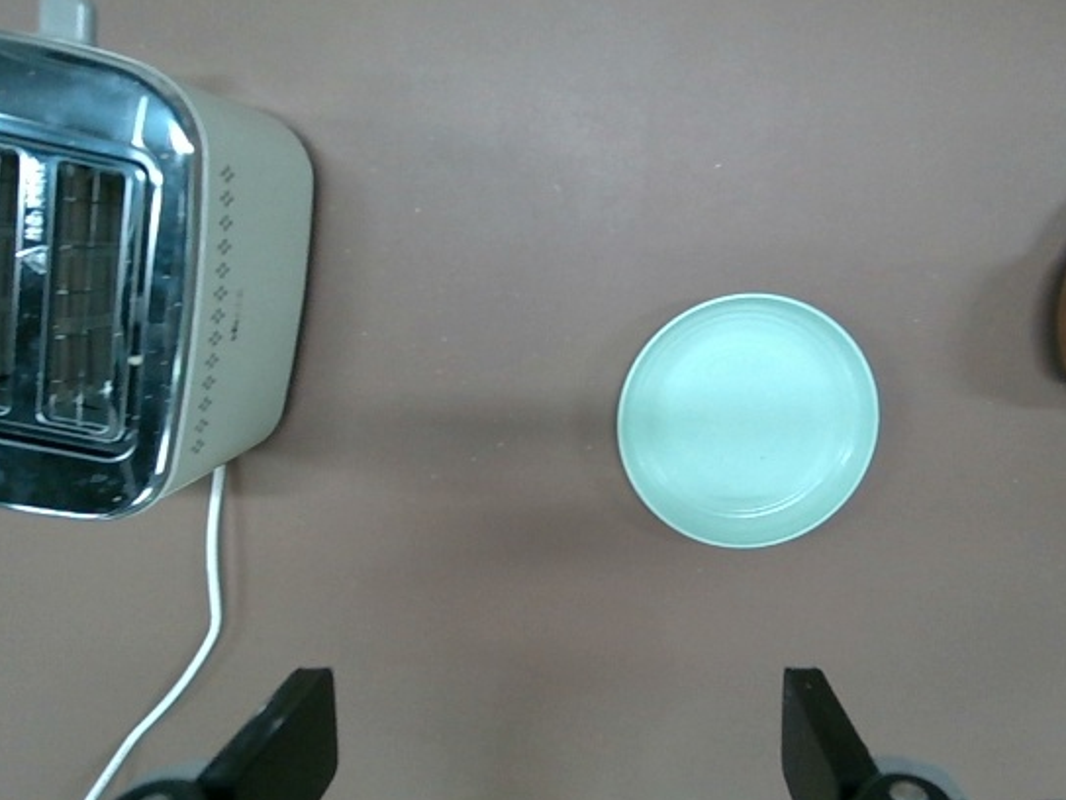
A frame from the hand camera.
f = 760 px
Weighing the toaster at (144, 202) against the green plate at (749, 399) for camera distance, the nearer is the toaster.
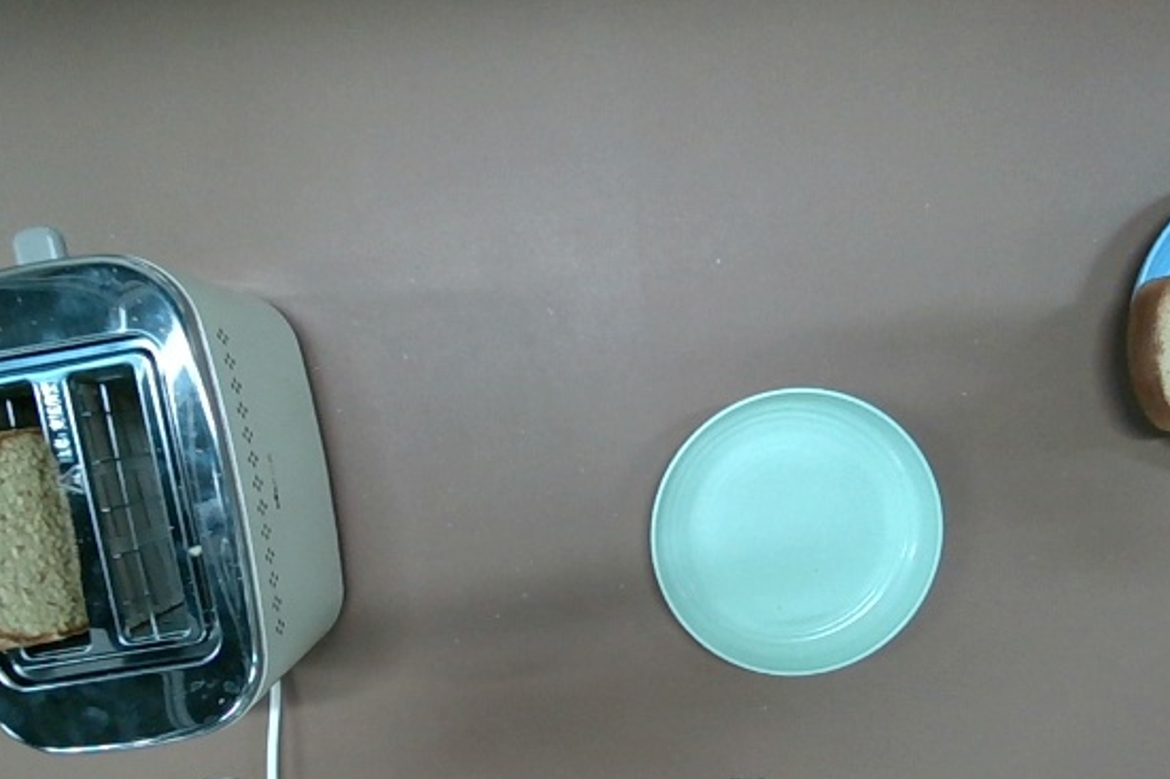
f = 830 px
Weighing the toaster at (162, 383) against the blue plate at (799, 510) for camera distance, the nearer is the toaster.
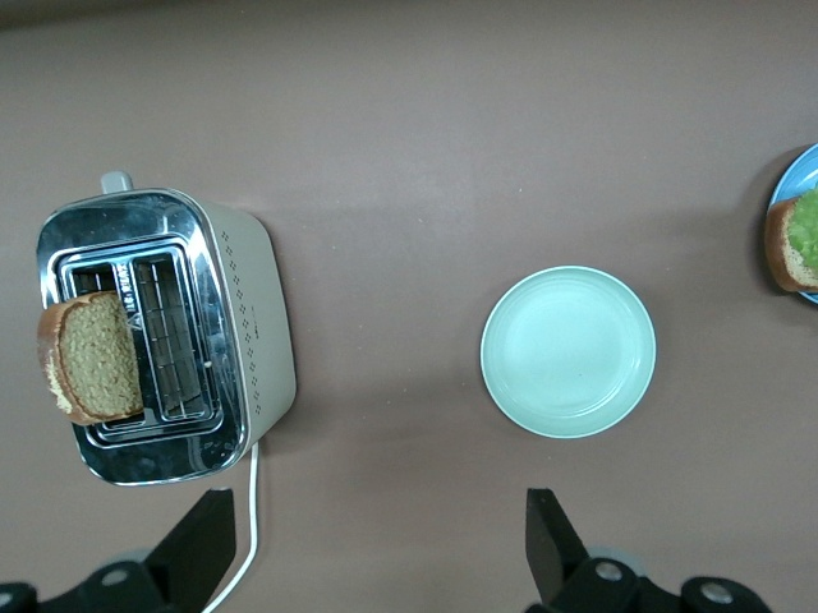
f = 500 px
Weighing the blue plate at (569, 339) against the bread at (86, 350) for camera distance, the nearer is the bread.
